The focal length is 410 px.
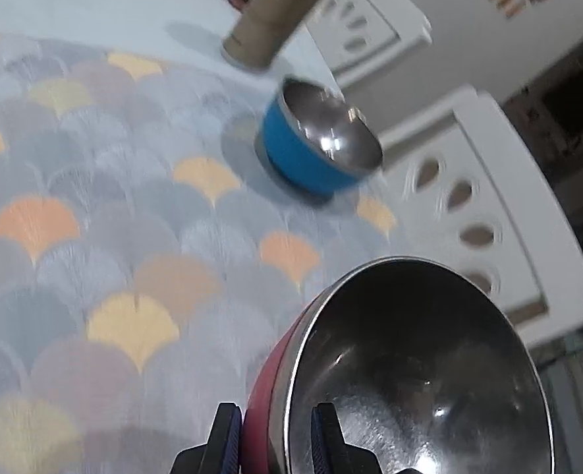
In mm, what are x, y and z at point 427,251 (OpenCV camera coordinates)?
(179, 15, 517)

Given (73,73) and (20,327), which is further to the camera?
(73,73)

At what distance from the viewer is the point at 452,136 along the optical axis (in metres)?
0.536

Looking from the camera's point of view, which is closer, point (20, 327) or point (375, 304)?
point (375, 304)

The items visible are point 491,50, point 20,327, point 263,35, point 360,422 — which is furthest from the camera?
point 491,50

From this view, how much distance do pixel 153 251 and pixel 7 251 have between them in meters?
0.098

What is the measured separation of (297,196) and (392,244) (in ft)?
0.389

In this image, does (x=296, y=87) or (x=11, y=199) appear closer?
(x=11, y=199)

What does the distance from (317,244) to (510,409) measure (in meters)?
0.232

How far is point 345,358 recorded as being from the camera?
156 mm

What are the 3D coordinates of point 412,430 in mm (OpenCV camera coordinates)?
(54, 82, 157)

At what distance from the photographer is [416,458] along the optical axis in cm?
15.2

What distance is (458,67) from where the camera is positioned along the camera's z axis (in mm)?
1298

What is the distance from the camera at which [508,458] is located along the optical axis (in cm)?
13.6

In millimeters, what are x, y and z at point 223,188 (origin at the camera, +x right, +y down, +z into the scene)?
(-55, -40, 330)

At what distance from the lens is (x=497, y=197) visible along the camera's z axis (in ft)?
1.540

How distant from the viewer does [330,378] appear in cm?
15.2

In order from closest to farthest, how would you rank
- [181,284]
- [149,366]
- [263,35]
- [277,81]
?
1. [149,366]
2. [181,284]
3. [263,35]
4. [277,81]

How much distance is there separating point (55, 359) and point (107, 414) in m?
0.042

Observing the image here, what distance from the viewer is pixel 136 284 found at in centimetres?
23.9

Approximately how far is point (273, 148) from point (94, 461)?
28.1 centimetres

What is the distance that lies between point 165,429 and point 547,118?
448.0cm

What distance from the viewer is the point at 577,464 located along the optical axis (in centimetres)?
122.6
